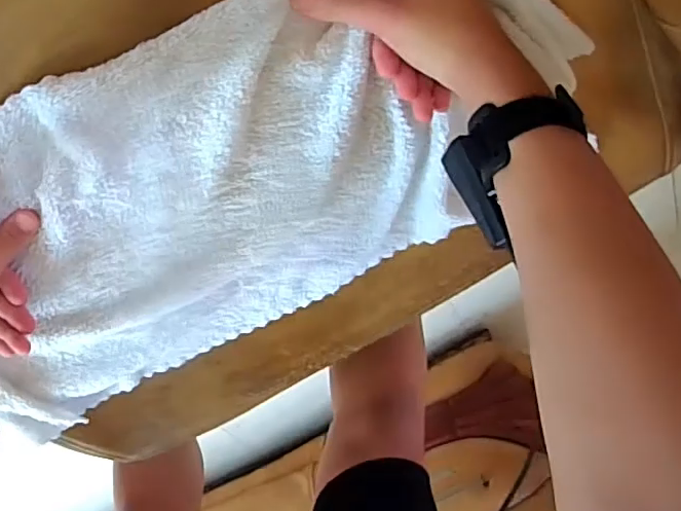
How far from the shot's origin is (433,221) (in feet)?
1.573

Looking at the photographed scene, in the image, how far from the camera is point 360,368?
2.458ft

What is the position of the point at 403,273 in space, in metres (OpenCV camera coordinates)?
(0.054, 0.014, 0.535)

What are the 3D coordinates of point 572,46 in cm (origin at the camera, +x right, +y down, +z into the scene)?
(16.7, -14.4, 40.1)

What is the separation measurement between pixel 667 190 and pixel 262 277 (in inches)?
45.52

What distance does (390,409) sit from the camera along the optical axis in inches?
27.34

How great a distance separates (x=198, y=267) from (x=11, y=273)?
13.3 cm

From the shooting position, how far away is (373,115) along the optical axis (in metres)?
0.418

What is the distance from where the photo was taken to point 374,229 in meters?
0.479

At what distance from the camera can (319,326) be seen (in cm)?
54.7

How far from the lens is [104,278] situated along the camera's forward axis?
1.409 feet

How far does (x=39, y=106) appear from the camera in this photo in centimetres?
32.9

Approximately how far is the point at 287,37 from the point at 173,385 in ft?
1.083

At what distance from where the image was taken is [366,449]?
66.0 centimetres

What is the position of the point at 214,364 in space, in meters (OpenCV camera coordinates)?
(-0.111, 0.097, 0.548)
